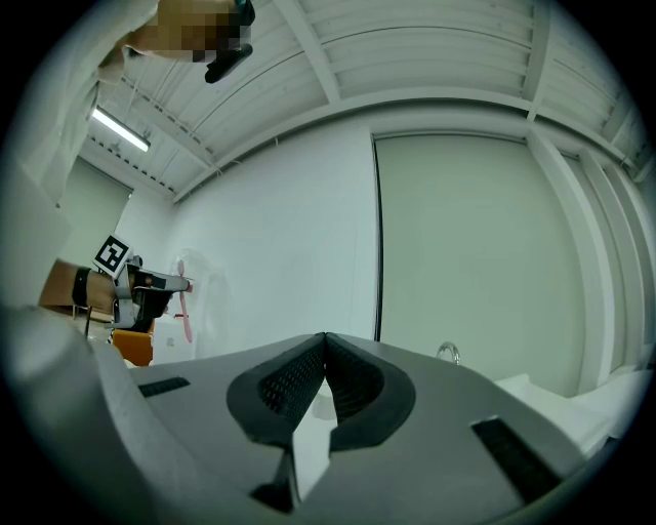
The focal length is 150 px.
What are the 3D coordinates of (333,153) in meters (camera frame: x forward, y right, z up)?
(1.017, 0.041, 0.796)

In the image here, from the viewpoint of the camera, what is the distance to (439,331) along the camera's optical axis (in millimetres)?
600

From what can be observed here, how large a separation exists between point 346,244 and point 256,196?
955 millimetres

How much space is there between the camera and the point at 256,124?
129.1 centimetres

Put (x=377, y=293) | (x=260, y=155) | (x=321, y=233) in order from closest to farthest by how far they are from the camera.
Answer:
1. (x=377, y=293)
2. (x=321, y=233)
3. (x=260, y=155)

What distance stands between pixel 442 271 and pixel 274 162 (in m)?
1.599

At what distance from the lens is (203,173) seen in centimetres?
175.0

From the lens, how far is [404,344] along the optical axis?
0.620m

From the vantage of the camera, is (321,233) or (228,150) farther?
(228,150)

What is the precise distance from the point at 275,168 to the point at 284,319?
1257 millimetres

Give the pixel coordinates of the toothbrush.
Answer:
(183, 307)

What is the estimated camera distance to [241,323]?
0.862 m

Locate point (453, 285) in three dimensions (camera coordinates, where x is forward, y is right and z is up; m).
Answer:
(0.656, 0.638, -0.128)

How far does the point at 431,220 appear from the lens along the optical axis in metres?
0.794

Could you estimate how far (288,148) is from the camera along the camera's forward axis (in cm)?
128.7

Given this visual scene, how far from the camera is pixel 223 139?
1442mm

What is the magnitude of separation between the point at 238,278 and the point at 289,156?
112.6 cm

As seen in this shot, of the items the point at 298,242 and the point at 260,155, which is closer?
the point at 298,242
